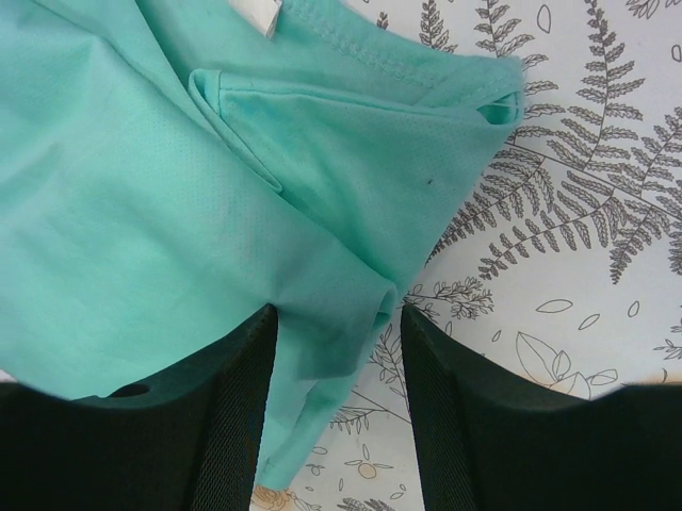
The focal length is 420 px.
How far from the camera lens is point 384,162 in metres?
0.143

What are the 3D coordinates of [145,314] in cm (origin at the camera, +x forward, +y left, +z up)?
(17.9, 8.4, -2.3)

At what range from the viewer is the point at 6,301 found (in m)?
0.190

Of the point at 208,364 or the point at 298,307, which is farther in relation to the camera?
the point at 298,307

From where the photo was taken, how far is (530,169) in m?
0.146

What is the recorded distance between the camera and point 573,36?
132mm

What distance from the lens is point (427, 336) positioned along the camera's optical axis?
10.9 cm

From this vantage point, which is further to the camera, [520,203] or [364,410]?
[364,410]

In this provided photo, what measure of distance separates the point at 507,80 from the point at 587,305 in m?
0.086

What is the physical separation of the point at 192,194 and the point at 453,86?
9.7cm

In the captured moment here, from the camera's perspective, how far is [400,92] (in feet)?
0.482

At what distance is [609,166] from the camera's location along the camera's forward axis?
0.456 feet

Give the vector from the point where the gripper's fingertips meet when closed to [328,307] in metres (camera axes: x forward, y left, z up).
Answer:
(0.006, 0.003, 0.002)

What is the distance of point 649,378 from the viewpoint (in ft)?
0.508

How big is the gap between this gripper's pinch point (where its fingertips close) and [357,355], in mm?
24

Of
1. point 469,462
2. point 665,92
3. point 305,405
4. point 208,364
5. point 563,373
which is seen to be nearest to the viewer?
point 469,462

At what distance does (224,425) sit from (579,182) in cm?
13.5

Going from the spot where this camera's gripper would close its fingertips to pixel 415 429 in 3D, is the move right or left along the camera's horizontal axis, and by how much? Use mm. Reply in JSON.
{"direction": "right", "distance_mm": 22}

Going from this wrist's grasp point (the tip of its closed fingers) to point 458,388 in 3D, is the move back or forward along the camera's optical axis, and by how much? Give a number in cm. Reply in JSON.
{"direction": "back", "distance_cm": 7.3}

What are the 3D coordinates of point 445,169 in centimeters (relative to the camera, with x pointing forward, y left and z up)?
(13.6, -3.4, 2.9)

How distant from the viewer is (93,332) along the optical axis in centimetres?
18.7

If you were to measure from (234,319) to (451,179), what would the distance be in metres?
0.099

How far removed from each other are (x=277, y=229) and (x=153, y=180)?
49 millimetres

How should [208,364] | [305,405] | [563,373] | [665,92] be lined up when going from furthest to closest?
[305,405]
[563,373]
[665,92]
[208,364]

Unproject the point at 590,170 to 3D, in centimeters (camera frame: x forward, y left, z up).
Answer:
(14.1, -8.5, 3.0)

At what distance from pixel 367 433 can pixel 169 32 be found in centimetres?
19.3

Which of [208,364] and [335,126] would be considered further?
[335,126]
